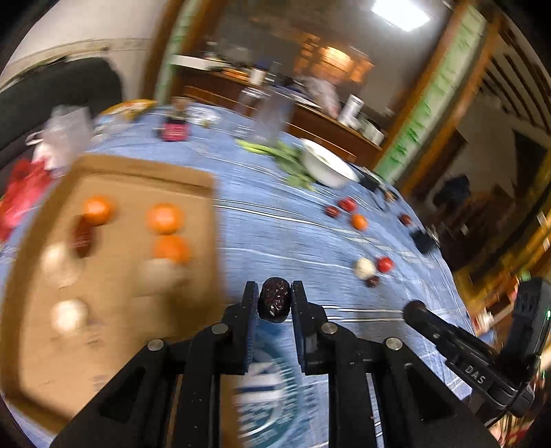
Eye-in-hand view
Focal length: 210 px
the spot at pixel 190,319 observed depth	6.5 inches
more distant: the spot at pixel 440,256 or the spot at pixel 218,306	the spot at pixel 440,256
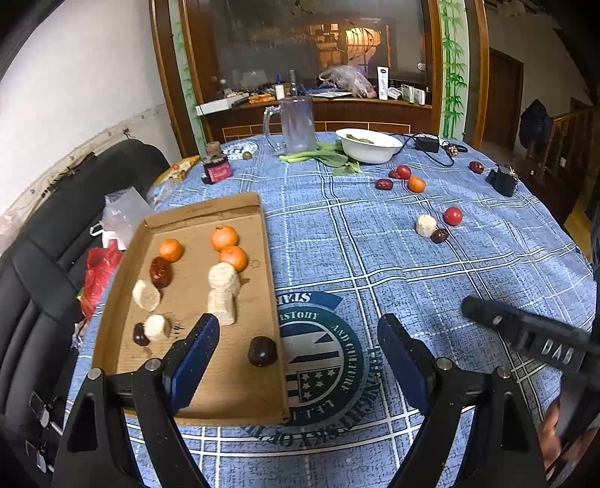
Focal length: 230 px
the spot at pixel 364,310 observed depth	8.7 inches
more distant: the spot at pixel 276,299 or the spot at pixel 223,82	the spot at pixel 223,82
